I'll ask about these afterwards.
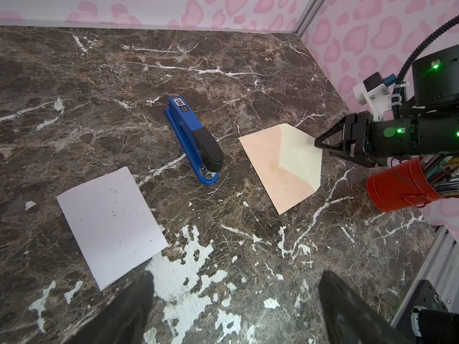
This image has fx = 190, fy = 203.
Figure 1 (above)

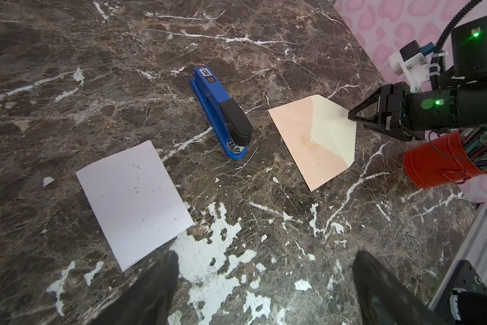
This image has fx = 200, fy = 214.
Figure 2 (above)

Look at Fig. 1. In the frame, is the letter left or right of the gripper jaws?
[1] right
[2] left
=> [2]
